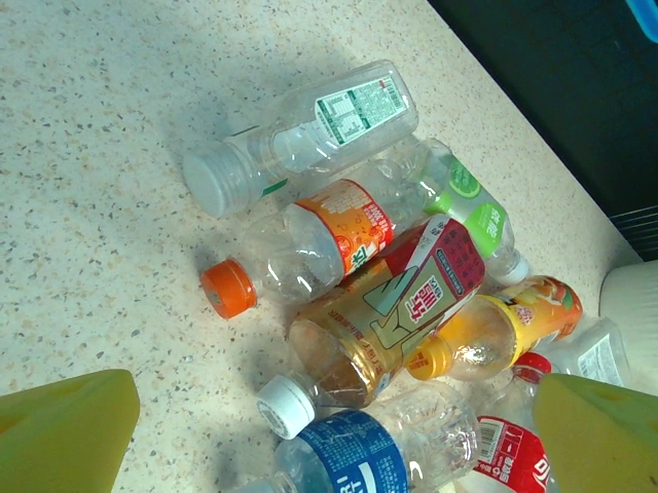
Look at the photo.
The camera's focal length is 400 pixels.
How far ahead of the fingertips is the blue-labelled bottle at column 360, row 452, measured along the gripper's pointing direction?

67mm

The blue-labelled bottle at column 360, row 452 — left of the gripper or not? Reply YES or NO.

NO

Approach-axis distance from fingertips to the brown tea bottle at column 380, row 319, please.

113mm

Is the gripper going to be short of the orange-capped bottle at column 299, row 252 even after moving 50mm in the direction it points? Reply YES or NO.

YES

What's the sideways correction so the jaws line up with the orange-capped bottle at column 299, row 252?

20mm left

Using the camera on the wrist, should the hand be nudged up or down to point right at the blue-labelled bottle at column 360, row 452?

down

